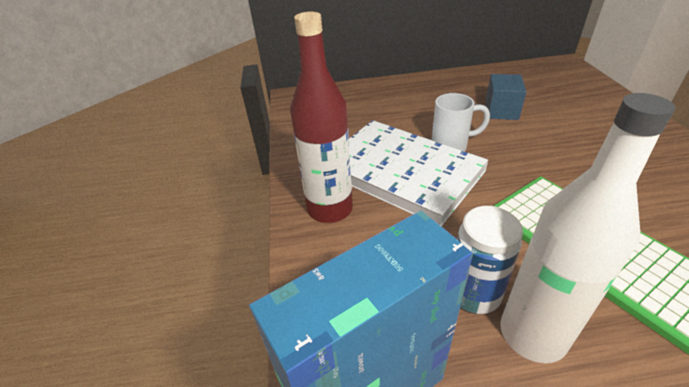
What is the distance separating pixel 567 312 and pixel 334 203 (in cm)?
33.2

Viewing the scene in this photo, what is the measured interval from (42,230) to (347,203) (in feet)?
6.557

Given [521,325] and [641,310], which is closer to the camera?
[521,325]

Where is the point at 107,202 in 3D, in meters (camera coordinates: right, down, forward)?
(-1.247, 0.046, 2.072)

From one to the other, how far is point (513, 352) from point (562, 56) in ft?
2.864

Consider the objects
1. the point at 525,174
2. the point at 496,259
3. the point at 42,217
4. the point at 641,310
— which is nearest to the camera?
the point at 496,259

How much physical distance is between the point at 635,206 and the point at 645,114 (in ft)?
0.276

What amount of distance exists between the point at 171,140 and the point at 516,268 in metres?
2.400

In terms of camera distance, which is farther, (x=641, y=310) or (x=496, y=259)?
(x=641, y=310)

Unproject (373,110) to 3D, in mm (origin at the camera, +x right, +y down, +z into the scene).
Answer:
(64, -186, 877)

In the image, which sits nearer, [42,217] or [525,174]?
[525,174]

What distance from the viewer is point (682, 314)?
0.454 m

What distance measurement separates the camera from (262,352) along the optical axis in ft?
4.582

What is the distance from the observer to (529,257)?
1.252 feet

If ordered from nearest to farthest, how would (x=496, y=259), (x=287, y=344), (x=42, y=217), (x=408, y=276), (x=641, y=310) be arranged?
(x=287, y=344) → (x=408, y=276) → (x=496, y=259) → (x=641, y=310) → (x=42, y=217)

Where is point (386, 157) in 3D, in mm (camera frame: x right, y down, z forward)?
(75, -65, 701)

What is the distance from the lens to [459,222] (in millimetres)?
606

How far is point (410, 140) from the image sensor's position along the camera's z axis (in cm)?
73.4

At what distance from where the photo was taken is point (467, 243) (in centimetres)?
42.9

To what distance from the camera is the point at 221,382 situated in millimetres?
1326

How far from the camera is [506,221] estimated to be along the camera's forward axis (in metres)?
0.428

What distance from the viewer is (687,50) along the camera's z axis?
1631 mm

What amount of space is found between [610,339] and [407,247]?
329mm
